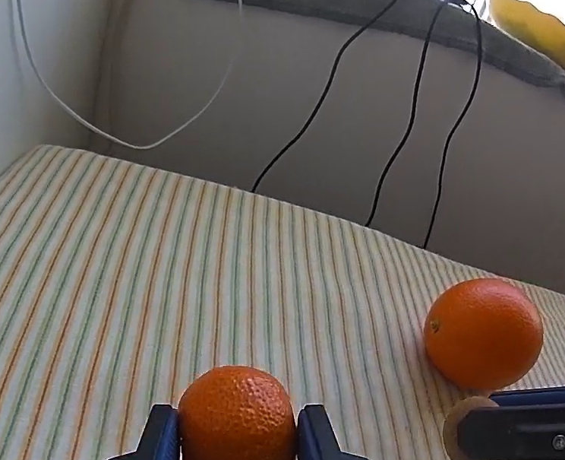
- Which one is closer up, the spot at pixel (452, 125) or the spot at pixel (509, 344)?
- The spot at pixel (509, 344).
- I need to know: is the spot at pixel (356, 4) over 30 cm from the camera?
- Yes.
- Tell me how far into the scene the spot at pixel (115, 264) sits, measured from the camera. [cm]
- 23.4 cm.
